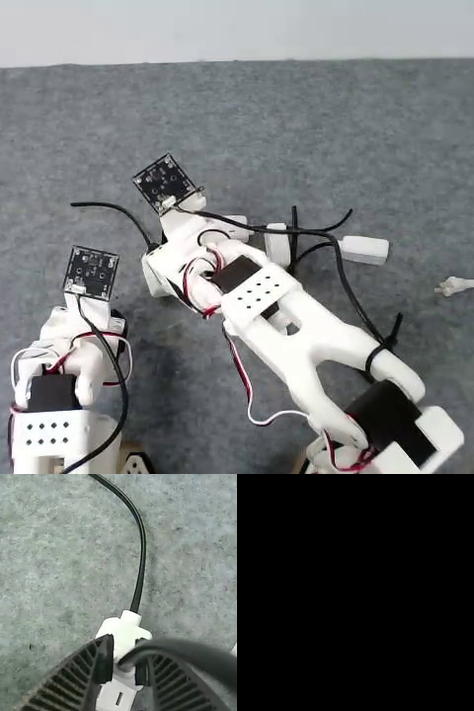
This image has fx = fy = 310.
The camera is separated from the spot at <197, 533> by 210mm.
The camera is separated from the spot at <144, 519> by 216mm.
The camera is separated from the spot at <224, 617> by 189mm.
